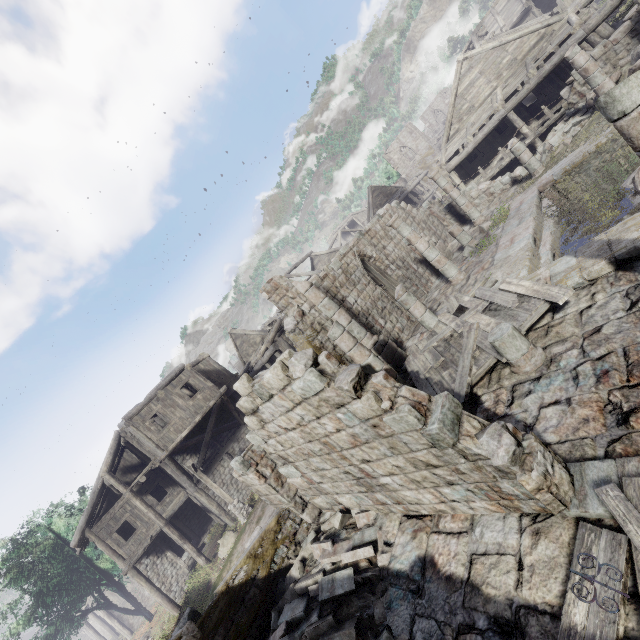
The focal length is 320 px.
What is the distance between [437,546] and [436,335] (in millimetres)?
6300

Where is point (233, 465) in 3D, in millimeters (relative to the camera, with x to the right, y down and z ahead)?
(-2304, 3876, 8523)

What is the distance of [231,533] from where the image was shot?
1805 centimetres

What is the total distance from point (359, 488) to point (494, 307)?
5799 mm

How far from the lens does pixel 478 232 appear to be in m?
17.5

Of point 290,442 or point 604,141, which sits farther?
point 604,141

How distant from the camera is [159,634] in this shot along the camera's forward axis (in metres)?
20.4

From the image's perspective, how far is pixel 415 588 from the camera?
5.13 m

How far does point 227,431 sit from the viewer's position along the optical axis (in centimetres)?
2181

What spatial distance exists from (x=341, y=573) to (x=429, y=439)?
3647 mm

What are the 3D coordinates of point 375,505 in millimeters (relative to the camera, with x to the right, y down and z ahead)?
(1196, 3997, 6895)

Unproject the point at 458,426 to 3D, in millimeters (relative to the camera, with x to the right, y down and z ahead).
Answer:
(1958, 1505, 4523)

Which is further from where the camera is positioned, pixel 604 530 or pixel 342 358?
pixel 342 358

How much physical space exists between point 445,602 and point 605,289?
652 cm

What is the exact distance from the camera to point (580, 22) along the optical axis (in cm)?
1559

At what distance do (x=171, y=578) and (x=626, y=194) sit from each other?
97.5 ft

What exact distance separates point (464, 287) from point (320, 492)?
936 cm

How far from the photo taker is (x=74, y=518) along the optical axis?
27.4m

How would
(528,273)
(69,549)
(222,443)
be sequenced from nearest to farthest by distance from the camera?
(528,273) < (222,443) < (69,549)

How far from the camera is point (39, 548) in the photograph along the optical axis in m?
24.4

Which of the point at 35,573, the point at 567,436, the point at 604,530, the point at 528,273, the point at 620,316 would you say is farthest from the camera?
the point at 35,573

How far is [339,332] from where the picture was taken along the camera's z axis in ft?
29.4

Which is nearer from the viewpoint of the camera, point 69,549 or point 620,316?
point 620,316
